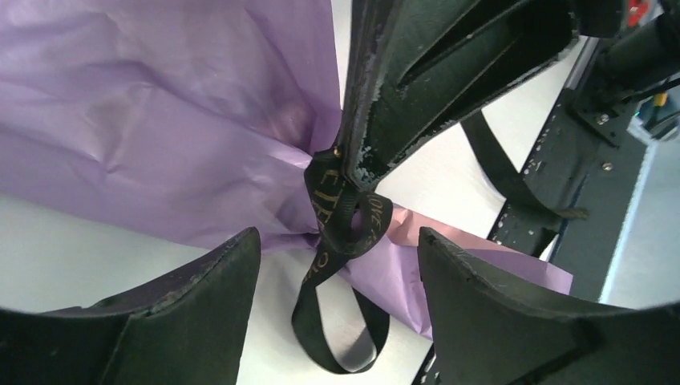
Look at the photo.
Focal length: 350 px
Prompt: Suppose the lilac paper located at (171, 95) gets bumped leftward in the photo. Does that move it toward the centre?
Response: No.

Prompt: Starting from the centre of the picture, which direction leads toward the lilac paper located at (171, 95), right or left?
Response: Left.

